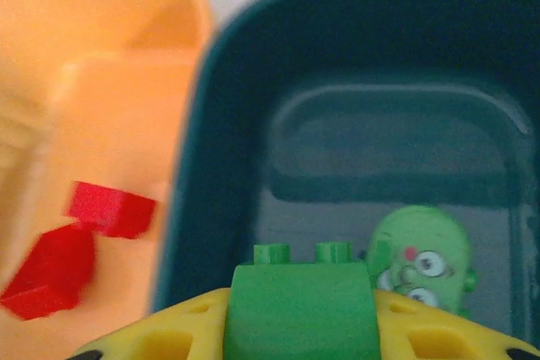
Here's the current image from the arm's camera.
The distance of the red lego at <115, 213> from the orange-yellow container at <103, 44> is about 12 centimetres.
